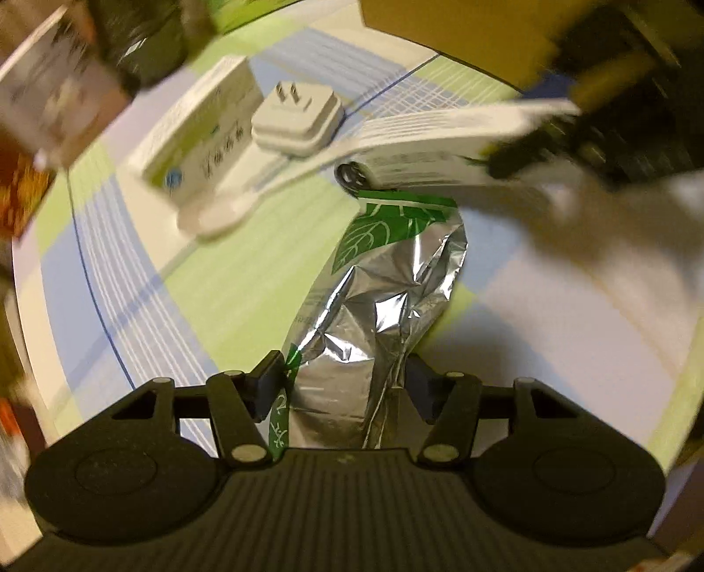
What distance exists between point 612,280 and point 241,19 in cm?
50.7

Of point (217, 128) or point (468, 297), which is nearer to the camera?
point (468, 297)

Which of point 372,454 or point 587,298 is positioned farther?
point 587,298

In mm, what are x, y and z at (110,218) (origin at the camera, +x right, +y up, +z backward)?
(-225, 59, -251)

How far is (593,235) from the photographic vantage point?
0.183 meters

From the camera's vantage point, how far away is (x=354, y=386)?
0.362ft

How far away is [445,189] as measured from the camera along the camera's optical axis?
0.691ft

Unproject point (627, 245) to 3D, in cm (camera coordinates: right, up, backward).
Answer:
(20.8, 2.6, -17.5)

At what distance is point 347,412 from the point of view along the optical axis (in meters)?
0.109

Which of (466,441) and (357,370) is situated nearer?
(466,441)

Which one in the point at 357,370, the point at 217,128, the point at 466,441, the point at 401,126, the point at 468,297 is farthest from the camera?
the point at 217,128

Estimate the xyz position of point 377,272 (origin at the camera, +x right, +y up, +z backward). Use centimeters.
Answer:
(1.2, 0.3, -12.8)

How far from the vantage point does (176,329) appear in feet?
0.676

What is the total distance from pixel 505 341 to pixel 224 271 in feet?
0.610

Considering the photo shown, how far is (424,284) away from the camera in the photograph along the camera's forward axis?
0.134 m

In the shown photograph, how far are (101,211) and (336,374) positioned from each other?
0.982ft

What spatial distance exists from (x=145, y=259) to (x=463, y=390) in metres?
0.246

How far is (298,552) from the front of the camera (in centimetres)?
3.6

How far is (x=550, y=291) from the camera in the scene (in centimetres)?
17.7

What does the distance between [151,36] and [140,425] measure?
41.1 cm

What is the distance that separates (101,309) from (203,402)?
0.709ft

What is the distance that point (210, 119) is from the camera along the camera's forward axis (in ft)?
0.667

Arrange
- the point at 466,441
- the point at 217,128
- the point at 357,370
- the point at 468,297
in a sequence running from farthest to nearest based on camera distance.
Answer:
the point at 217,128
the point at 468,297
the point at 357,370
the point at 466,441
